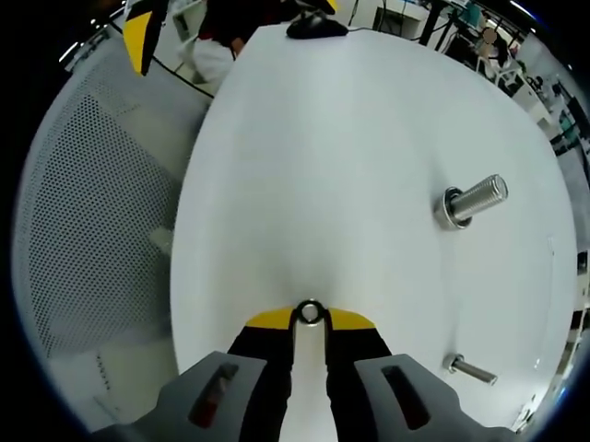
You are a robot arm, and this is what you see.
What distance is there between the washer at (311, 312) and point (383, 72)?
approximately 11.0 inches
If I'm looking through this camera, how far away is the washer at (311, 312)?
approximately 4.6 inches
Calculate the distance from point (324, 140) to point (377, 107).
approximately 3.0 inches
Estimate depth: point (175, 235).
approximately 5.2 inches
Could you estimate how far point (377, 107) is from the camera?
approximately 6.3 inches
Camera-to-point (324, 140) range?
approximately 5.8 inches
